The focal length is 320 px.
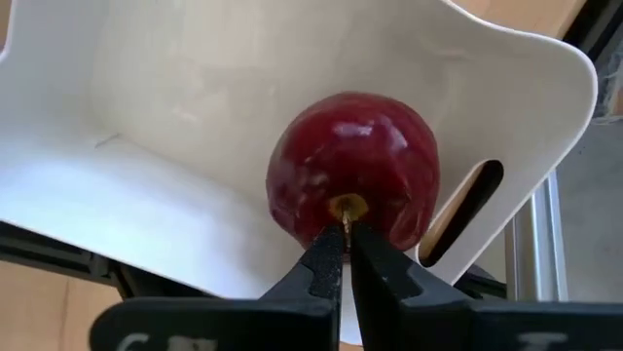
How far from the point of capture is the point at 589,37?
0.562 feet

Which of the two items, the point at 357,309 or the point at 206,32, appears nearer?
the point at 357,309

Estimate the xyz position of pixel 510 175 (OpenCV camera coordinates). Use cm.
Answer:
(7.6, -0.1, 12.1)

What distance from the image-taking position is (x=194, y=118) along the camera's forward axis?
6.77 inches

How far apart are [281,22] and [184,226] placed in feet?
0.36

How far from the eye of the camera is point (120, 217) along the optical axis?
0.13 meters

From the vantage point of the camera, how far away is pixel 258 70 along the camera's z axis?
165mm

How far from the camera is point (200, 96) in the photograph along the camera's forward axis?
168mm

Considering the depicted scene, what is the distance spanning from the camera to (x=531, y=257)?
144 millimetres

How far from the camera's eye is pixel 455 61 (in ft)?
0.52

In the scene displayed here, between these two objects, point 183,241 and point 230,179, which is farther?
point 230,179

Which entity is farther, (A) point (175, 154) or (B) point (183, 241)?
(A) point (175, 154)

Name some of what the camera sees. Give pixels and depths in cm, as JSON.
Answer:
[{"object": "red apple", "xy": [355, 155], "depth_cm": 9.8}, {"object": "white tub", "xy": [195, 116], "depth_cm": 17.2}]

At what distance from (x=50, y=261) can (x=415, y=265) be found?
0.722 feet

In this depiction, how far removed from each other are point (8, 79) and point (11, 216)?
2.31 inches

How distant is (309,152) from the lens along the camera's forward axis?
102 mm

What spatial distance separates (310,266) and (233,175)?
0.12 m

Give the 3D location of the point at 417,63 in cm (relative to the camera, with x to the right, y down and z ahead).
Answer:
(5.5, -6.1, 16.7)
